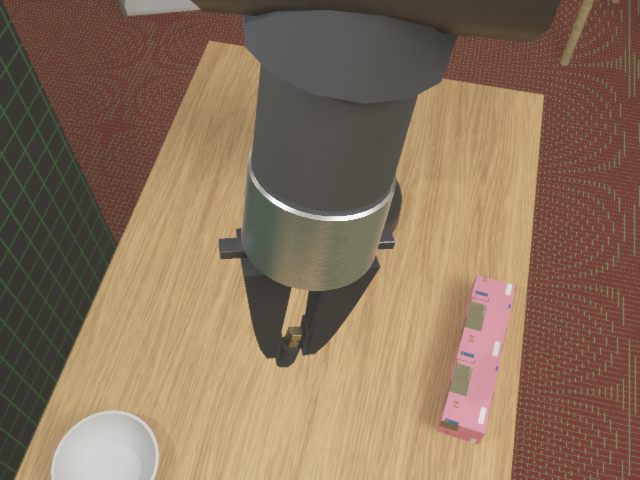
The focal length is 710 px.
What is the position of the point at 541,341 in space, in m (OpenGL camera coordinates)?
(0.565, -0.259, -1.817)

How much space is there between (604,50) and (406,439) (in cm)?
200.8

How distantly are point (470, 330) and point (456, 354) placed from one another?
0.030 meters

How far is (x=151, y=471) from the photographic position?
719 mm

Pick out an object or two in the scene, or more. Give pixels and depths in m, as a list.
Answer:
- plug [290,347]: 0.435 m

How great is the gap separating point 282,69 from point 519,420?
161.0 cm

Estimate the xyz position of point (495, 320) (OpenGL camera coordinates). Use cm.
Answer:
(19.4, -8.9, -78.5)

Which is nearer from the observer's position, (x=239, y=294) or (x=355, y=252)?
(x=355, y=252)

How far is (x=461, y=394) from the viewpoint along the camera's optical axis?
741mm

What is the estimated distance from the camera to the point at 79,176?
4.879 ft

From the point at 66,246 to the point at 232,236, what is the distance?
2.402ft

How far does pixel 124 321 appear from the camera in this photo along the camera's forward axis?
0.830m

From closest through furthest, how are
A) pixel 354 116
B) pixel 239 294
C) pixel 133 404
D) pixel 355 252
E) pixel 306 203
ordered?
pixel 354 116
pixel 306 203
pixel 355 252
pixel 133 404
pixel 239 294

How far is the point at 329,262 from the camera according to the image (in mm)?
332

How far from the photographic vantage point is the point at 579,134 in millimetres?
2177

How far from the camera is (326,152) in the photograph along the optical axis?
0.938 ft

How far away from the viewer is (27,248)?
1.338 meters

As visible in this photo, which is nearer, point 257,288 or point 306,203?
point 306,203
